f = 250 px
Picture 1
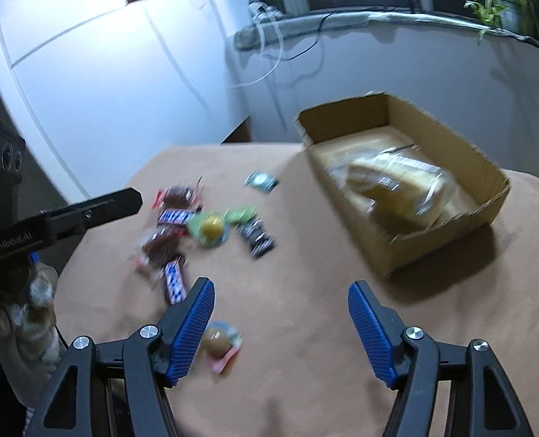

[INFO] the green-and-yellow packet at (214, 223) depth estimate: 28.6 cm.
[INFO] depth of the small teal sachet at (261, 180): 34.3 cm.
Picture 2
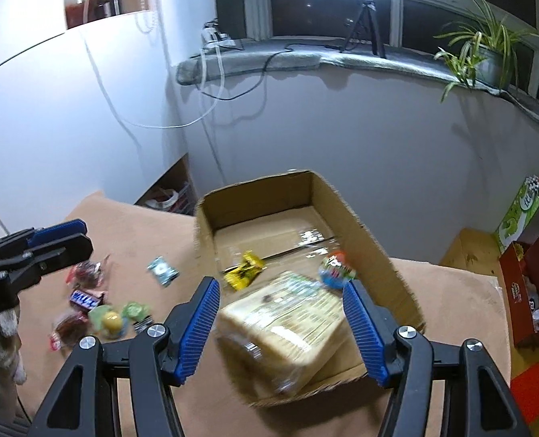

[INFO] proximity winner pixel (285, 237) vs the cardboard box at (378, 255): The cardboard box at (378, 255).
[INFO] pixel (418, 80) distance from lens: 42.6 cm.
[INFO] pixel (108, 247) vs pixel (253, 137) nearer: Pixel (108, 247).
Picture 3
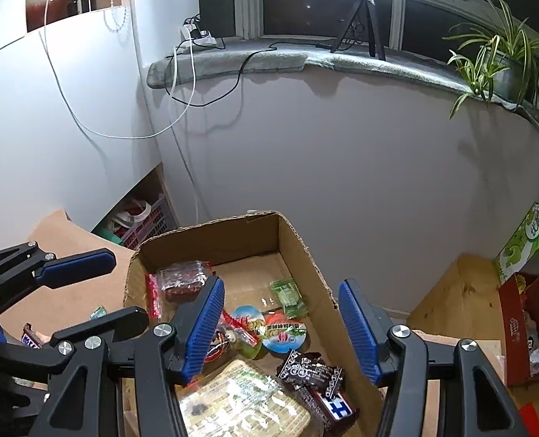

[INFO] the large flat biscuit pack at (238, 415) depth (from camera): 12.3 cm.
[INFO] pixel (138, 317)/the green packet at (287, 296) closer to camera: Pixel (138, 317).
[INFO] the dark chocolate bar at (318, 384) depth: 15.9 cm.
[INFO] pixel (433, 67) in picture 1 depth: 45.6 cm.
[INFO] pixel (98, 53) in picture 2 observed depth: 37.9 cm.
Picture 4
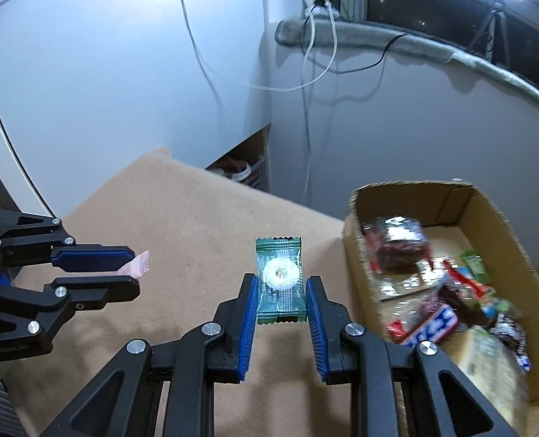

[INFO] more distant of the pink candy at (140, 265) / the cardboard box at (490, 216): The cardboard box.
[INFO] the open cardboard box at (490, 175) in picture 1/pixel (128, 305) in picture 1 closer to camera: The open cardboard box at (490, 175) in picture 1.
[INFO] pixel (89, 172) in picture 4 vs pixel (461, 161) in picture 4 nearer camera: Pixel (89, 172) in picture 4.
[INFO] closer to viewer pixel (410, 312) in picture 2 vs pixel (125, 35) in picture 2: Pixel (410, 312) in picture 2.
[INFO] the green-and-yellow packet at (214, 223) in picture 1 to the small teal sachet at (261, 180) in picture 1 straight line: 9.8 cm.
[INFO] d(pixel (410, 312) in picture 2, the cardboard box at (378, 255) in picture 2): 6.8 cm.
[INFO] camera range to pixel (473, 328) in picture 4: 12.3 cm.
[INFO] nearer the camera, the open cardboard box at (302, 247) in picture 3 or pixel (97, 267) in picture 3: Pixel (97, 267) in picture 3.
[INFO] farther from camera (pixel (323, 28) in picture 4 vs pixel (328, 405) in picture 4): Pixel (323, 28) in picture 4.
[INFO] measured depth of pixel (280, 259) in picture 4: 13.0 cm.
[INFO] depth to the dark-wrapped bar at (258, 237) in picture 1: 27.2 cm.
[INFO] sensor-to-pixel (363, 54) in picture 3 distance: 43.9 cm.
